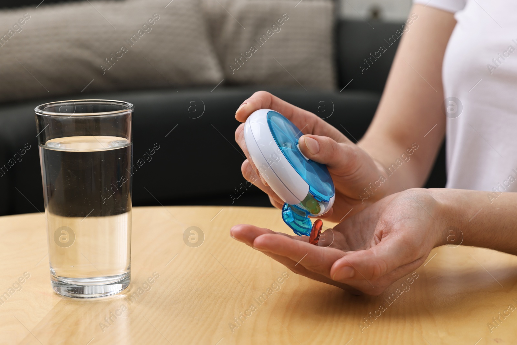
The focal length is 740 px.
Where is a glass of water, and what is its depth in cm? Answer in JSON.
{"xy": [87, 194], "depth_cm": 49.8}
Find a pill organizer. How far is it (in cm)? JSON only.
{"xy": [288, 169], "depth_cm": 52.4}
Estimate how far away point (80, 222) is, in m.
0.498
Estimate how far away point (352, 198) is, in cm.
68.8
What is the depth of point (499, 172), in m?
0.768
